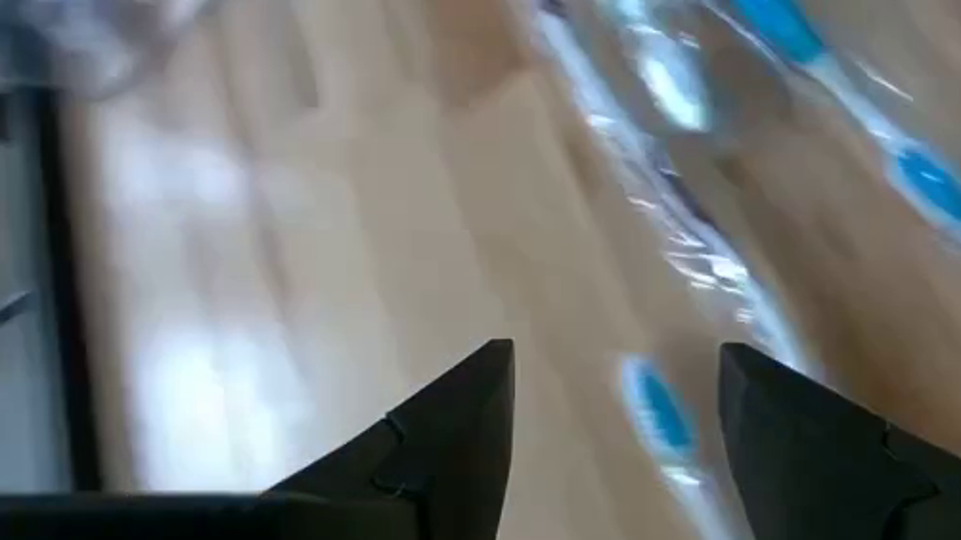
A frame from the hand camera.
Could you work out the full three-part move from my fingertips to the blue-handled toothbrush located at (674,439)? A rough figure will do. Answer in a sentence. Measured from the fingertips in the gripper frame, the blue-handled toothbrush located at (674,439) lies 0.02 metres to the right, 0.05 metres down and 0.06 metres forward.
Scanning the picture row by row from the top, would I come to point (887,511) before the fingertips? No.
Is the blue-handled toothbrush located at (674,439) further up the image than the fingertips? No.
